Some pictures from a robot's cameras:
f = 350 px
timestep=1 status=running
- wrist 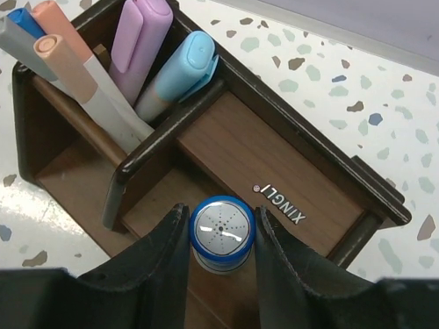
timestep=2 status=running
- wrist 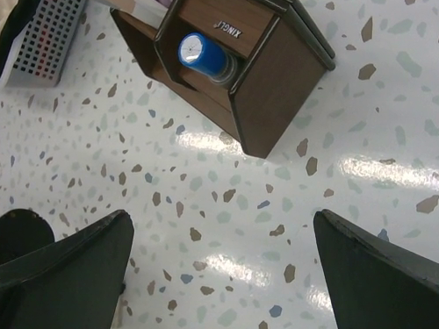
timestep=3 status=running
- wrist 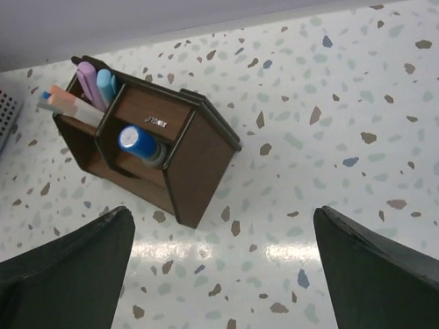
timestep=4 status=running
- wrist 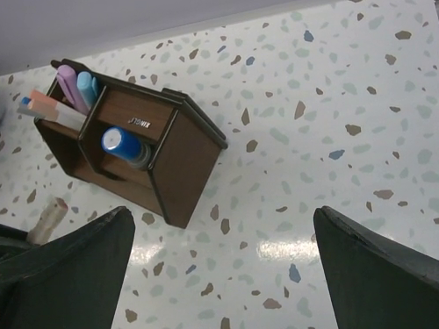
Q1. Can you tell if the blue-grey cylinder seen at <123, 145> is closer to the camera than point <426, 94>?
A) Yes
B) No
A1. A

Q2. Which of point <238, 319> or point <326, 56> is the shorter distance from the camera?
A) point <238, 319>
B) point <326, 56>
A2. A

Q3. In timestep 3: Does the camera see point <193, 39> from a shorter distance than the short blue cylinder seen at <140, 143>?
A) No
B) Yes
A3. A

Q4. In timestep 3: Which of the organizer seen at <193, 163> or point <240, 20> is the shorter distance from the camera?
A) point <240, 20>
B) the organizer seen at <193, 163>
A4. B

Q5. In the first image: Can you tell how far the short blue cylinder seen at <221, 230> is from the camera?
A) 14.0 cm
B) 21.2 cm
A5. A

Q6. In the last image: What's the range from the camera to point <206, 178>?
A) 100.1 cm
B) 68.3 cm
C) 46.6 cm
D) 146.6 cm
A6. C

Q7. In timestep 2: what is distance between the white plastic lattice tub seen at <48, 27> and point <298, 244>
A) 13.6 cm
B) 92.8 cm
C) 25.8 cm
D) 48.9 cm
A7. D

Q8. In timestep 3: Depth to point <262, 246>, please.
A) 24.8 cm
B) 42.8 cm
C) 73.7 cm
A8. B

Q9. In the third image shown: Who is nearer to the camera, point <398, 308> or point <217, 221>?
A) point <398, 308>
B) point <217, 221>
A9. A

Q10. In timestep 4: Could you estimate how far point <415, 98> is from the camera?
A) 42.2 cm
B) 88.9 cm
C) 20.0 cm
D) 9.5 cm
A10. A

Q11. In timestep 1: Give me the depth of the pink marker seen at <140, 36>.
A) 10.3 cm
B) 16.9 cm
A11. B

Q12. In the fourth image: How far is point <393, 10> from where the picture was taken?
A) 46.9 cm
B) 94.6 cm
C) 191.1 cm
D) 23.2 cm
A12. A

